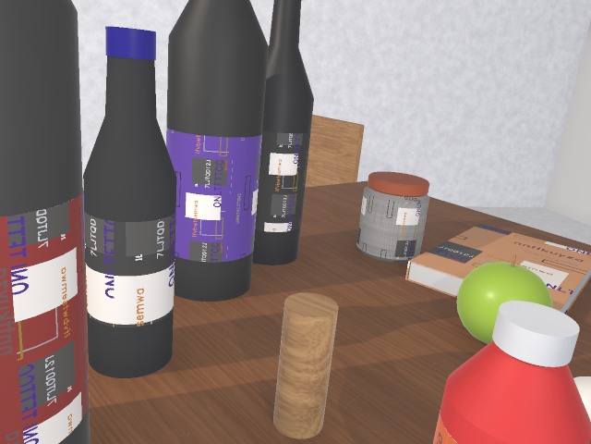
> I want to know how far the cylinder at pixel (305,363) is from the camera. Roughly is fine. Don't use digits.
two hundred ninety-nine millimetres
> How much deeper does the point at (347,180) sit in the image than the bottle at pixel (129,218)? Roughly is fine. Don't use digits.
two thousand three hundred forty millimetres
> distance from the cylinder at pixel (305,363) to the bottle at pixel (129,218)? Roughly is fine. Don't use digits.
one hundred forty-two millimetres
> Where along the depth axis is the jar at pixel (393,216), counting from the camera? Roughly is fine. Don't use digits.
six hundred two millimetres
